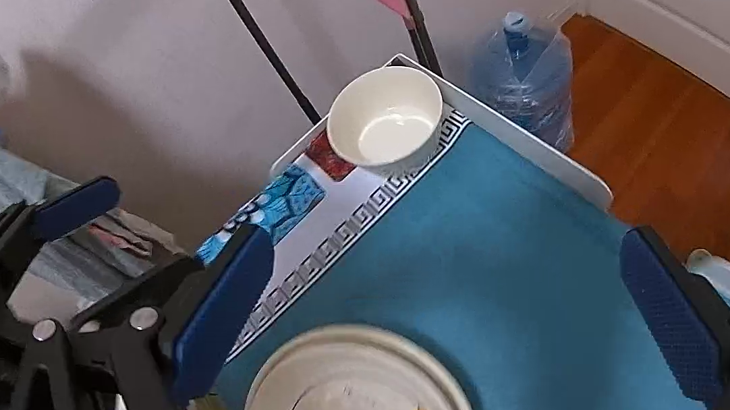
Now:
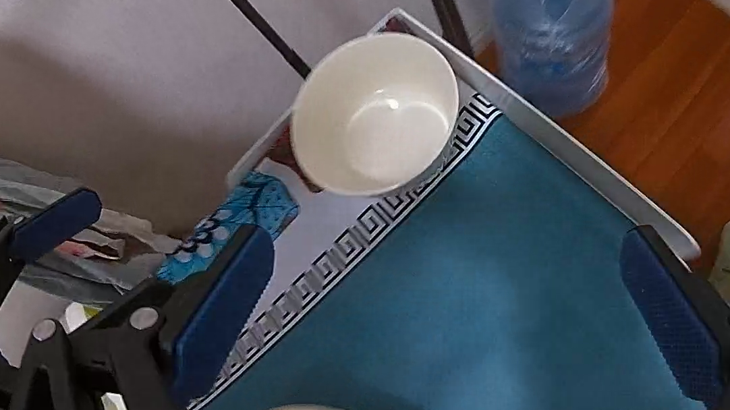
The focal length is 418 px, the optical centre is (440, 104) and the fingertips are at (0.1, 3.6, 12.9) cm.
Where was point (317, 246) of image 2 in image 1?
[338, 218]
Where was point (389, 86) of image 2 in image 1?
[396, 105]
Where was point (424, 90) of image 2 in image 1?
[419, 107]
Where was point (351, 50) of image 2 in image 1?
[369, 77]
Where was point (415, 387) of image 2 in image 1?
[416, 316]
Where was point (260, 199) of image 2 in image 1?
[293, 188]
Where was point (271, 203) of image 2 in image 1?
[302, 191]
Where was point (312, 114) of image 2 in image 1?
[342, 120]
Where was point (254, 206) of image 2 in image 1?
[288, 194]
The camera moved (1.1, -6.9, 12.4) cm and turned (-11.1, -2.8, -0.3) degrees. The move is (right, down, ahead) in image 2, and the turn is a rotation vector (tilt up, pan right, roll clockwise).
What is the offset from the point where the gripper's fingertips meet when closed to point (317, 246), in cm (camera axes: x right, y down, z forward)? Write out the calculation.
Match in image 1: (338, 218)
Lens distortion: small
With the camera's turn undone = (338, 218) rotated by (11.1, 2.8, 0.3) degrees = (362, 133)
Shift in y = 133 − 246 = -113 px
Pixels from centre = 133 − 104 = 29 px
Depth = (focal length × move down − pixels from centre × move ahead) ÷ shift = (418 × (-6.9) − 29 × 12.4) ÷ (-113) = (-2884.2 − 359.6) ÷ (-113) = -3243.8 ÷ (-113) = 28.7 cm
Right of the camera ≈ -9.1 cm
Down from the camera ≈ 10.5 cm
From the fingertips = (right, down, depth) − fingertips = (-9.1, 10.5, 28.7) − (0.1, 3.6, 12.9) = (-9.2, 6.9, 15.8) cm
Between the fingers? no
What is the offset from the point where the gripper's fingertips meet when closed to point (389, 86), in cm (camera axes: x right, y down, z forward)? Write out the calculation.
Match in image 1: (396, 105)
Lens distortion: small
With the camera's turn undone = (396, 105) rotated by (11.1, 2.8, 0.3) degrees = (416, 23)
Shift in y = 23 − 86 = -63 px
Pixels from centre = 23 − 104 = -81 px
Depth = (focal length × move down − pixels from centre × move ahead) ÷ shift = (418 × (-6.9) − (-81) × 12.4) ÷ (-63) = (-2884.2 − (-1004.4)) ÷ (-63) = -1879.8 ÷ (-63) = 29.8 cm
Right of the camera = (x − centre x) × depth ÷ focal length = (389 − 440) × 29.8 ÷ 418 = -3.6 cm
Down from the camera = (y − centre y) × depth ÷ focal length = (86 − 104) × 29.8 ÷ 418 = -1.3 cm
From the fingertips = (right, down, depth) − fingertips = (-3.6, -1.3, 29.8) − (0.1, 3.6, 12.9) = (-3.7, -4.9, 16.9) cm
Between the fingers? no
